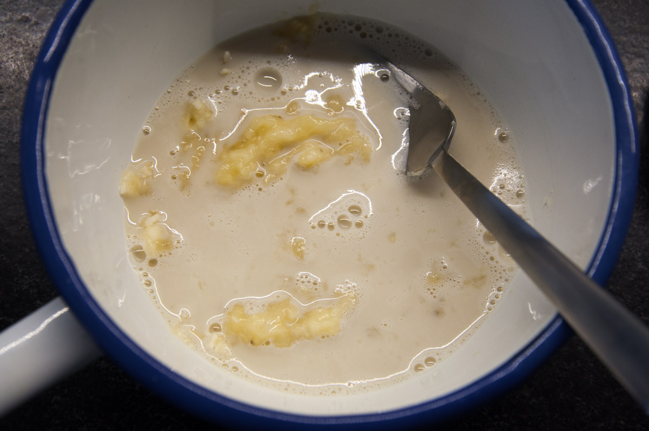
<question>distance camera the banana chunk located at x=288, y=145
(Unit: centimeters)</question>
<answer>19.1cm, roughly.</answer>
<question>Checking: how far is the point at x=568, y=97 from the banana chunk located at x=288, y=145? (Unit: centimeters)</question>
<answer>The distance is about 6.7cm.</answer>
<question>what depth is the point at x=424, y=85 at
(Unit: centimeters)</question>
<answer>That's 20.1cm.</answer>
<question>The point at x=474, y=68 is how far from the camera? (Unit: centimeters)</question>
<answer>The point at x=474, y=68 sits about 19.7cm away.</answer>
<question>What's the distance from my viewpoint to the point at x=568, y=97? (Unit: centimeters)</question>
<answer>17.2cm from the camera.</answer>
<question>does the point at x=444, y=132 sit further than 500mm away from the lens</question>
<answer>no</answer>
